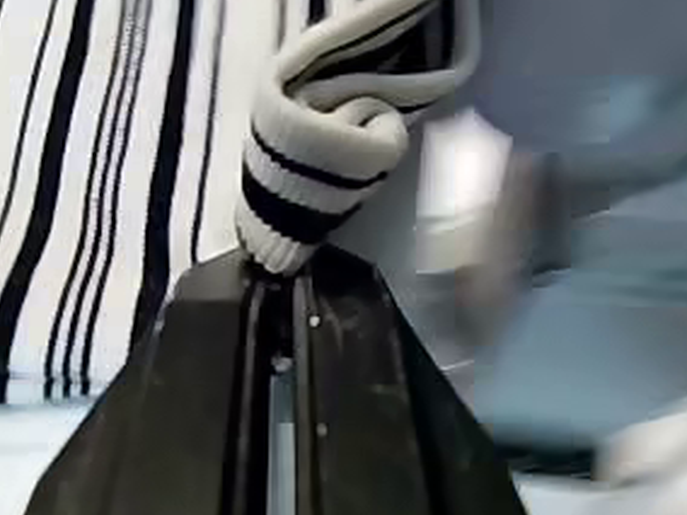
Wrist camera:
(1) Depth to the spot at pixel column 64, row 455, please. In m, please. Roughly is fine. Number only.
Solution: 0.06
(2) camera to the spot at pixel column 81, row 436 distance pls
In m, please. Roughly is fine. Number only.
Solution: 0.07
(3) How far is the spot at pixel column 105, row 460 from where the picture was taken in m? Roughly is fine. Number only.
Solution: 0.06
(4) Need depth of the spot at pixel column 238, row 342 from the camera. In m, please. Roughly is fine. Number only.
Solution: 0.07
(5) Checking: how far is the spot at pixel column 168, row 477 from my camera right now in m? Roughly is fine. Number only.
Solution: 0.06
(6) dist the spot at pixel column 320, row 180 to the spot at pixel column 64, row 455 in m? Roughly is fine. Number only.
Solution: 0.04
(7) Distance from camera to the spot at pixel column 216, row 354: does it exceed 0.04m?
Solution: Yep
(8) Could you estimate how far the spot at pixel column 320, row 180 is from the camera in m? Roughly is fine. Number only.
Solution: 0.08
